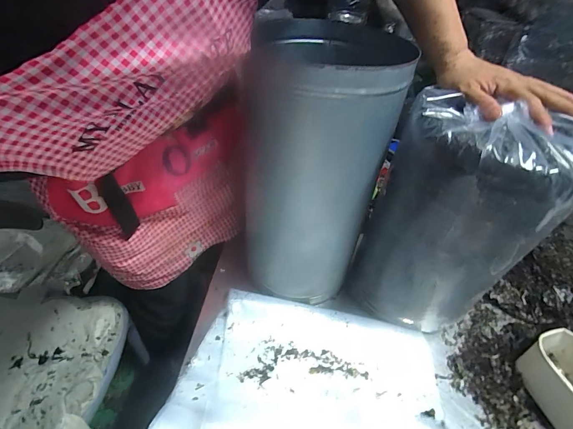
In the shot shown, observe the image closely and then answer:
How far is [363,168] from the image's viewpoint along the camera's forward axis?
429mm

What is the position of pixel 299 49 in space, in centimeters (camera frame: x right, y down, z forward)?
(2.1, -26.4, 51.2)

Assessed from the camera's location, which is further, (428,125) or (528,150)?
(428,125)

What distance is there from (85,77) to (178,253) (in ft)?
1.589

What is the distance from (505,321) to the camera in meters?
0.623

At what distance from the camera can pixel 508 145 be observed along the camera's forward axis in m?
0.331

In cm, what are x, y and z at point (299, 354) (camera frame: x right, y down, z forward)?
(2.3, 23.9, 54.5)

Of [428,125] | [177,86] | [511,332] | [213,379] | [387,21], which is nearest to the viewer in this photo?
[177,86]

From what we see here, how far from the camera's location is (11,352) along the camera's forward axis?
0.627m

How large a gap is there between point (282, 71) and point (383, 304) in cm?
44.2

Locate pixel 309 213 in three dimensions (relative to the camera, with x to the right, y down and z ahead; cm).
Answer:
(3.5, -0.1, 49.4)

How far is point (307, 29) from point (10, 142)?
1.389 feet

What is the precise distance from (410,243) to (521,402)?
0.336 metres

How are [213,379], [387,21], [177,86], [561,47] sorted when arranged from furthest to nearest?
[561,47]
[213,379]
[387,21]
[177,86]

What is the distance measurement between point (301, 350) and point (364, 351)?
0.361 ft

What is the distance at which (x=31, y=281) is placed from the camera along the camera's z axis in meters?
1.143

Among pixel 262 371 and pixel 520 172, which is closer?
pixel 520 172

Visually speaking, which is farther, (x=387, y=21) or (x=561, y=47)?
(x=561, y=47)

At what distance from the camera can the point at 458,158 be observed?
0.341m

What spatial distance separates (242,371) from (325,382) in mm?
135

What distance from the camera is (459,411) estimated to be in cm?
50.6

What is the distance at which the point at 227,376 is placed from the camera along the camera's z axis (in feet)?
1.677

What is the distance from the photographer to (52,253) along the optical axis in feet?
4.001
